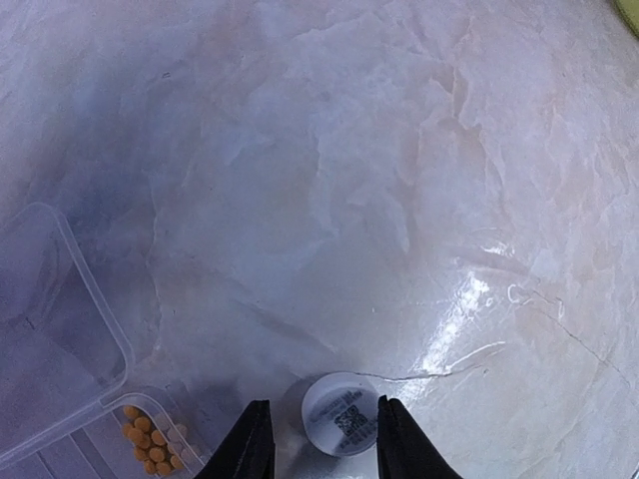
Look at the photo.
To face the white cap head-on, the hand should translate 5 millimetres right and 2 millimetres up.
